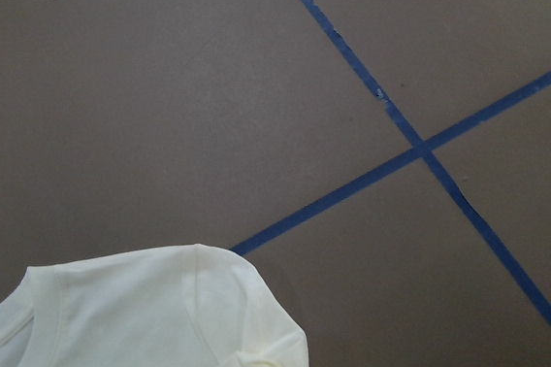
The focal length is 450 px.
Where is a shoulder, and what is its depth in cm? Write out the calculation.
Pixel: (211, 295)
Endpoints: (64, 291), (258, 275)
Size in pixels = √((258 - 64)² + (291 - 275)²) = 195 px
Real size ≈ 15.1 cm
Depth = focal length × real size / size in pixels = 450 × 15.1 / 195 = 34.8 cm
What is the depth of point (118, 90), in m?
0.410
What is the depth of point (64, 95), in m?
0.413
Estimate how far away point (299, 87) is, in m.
0.393
